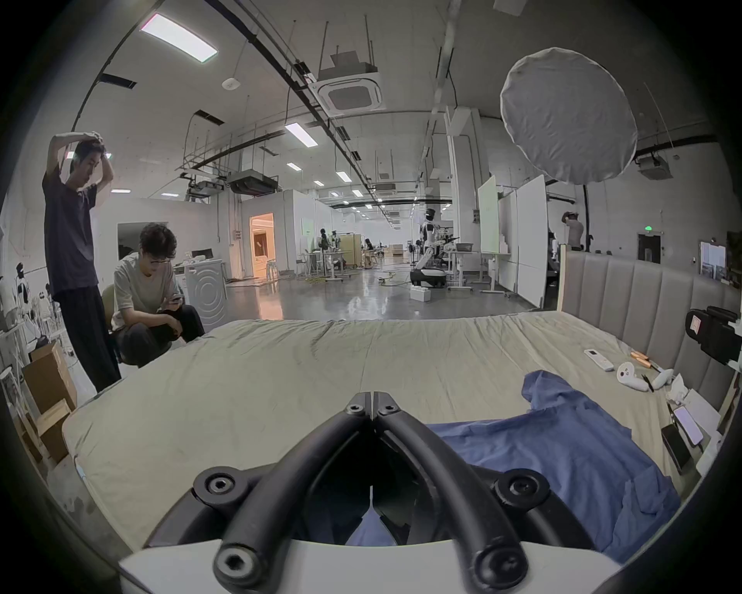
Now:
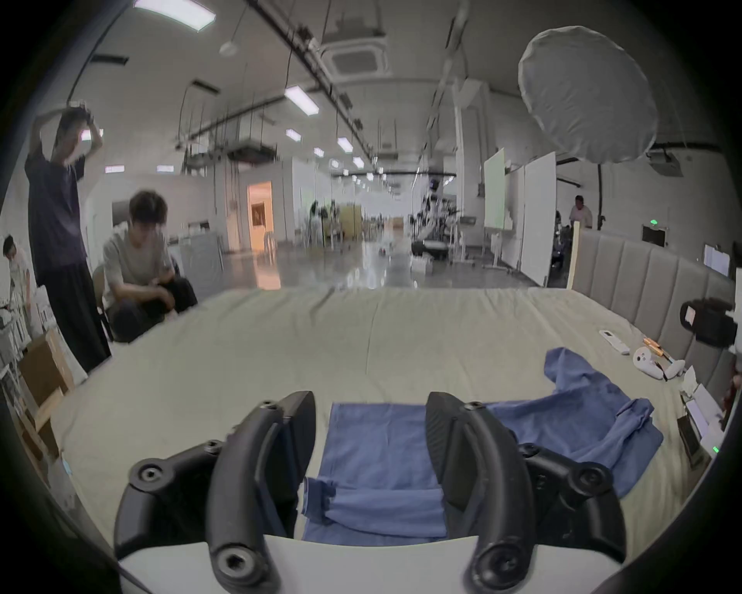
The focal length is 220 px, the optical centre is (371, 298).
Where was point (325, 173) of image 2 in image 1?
[326, 204]
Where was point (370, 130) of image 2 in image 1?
[368, 161]
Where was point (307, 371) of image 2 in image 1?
[308, 396]
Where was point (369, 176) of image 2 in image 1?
[368, 206]
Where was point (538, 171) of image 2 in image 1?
[528, 195]
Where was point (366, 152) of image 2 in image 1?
[364, 183]
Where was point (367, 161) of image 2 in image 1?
[365, 191]
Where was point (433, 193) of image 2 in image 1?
[429, 222]
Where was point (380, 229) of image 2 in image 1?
[381, 257]
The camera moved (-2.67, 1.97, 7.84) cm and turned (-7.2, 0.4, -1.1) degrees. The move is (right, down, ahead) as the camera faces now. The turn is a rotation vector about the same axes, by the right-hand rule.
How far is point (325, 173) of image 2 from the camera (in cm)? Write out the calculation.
Same point in image 1: (326, 204)
Lens distortion: too large to triangulate
Depth by eye ≈ 646.3 cm
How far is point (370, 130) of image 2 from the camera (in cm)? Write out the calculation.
Same point in image 1: (368, 161)
Lens distortion: too large to triangulate
Depth by eye ≈ 592.4 cm
